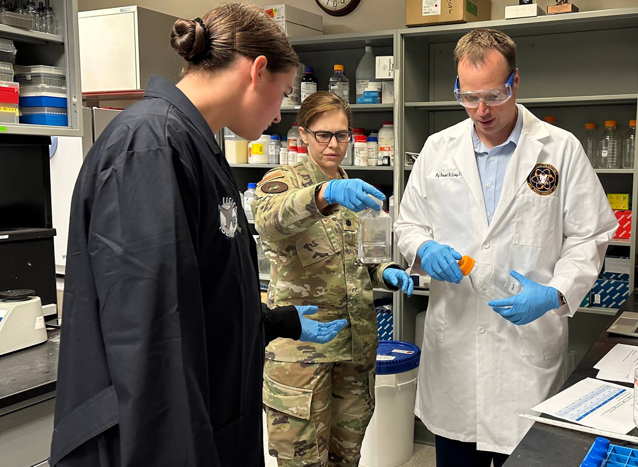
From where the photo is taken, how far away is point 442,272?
6.02 feet

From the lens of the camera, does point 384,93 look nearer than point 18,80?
No

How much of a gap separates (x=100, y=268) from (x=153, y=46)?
2.86 m

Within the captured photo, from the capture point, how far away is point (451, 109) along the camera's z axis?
11.0 feet

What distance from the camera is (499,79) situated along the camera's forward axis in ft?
5.82

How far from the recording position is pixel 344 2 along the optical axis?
3668mm

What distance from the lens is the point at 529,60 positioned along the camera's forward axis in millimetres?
3158

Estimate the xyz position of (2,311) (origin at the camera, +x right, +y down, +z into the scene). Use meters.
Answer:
(-0.98, 0.24, 1.80)

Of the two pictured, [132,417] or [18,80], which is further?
[18,80]

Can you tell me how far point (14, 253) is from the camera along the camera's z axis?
2098 millimetres

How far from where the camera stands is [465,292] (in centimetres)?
191

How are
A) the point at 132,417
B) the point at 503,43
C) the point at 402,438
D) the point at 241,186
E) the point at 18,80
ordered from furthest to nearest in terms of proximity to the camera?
1. the point at 241,186
2. the point at 402,438
3. the point at 18,80
4. the point at 503,43
5. the point at 132,417

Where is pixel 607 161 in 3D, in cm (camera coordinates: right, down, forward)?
(142, -35, 287)

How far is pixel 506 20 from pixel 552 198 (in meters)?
1.37

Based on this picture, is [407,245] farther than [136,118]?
Yes

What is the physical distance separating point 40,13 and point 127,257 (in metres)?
1.78

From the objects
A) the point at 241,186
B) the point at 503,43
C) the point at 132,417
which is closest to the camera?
the point at 132,417

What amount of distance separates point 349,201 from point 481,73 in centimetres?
57

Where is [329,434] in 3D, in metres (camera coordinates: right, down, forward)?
(0.04, 0.69, 2.03)

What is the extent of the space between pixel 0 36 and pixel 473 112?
1.71 meters

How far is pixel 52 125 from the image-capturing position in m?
2.21

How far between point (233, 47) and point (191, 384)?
588mm

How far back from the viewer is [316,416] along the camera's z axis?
194 centimetres
